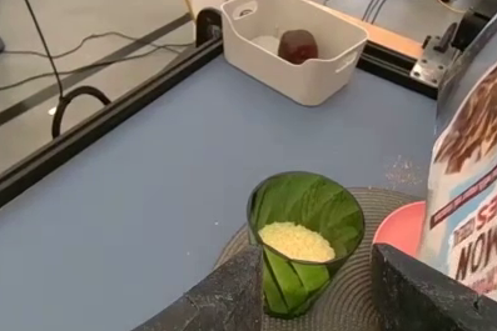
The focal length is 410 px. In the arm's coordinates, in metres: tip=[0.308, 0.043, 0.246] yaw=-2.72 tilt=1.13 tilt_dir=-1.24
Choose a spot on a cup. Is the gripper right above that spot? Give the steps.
Cup: at (306, 240)
Where the gripper would land: below the picture
Gap right in the picture ≈ 0.040 m
Gap up in the picture ≈ 0.156 m
Picture right, in the arm's axes = (cos(yaw), sin(yaw)) = (cos(-2.72), sin(-2.72)) = (-0.912, -0.409)
Picture up, in the arm's axes = (-sin(yaw), cos(yaw)) = (0.409, -0.912)
Move = gap right × picture right + gap up × picture up = 0.040 × (-0.912, -0.409) + 0.156 × (0.409, -0.912) = (0.027, -0.159) m
Target = tip + move = (0.308, 0.043) + (0.027, -0.159) = (0.335, -0.116) m
Length of the move = √(0.027² + (-0.159)²) = 0.161 m
Lined up (within 0.02 m)? 0.161 ≥ 0.02, so no
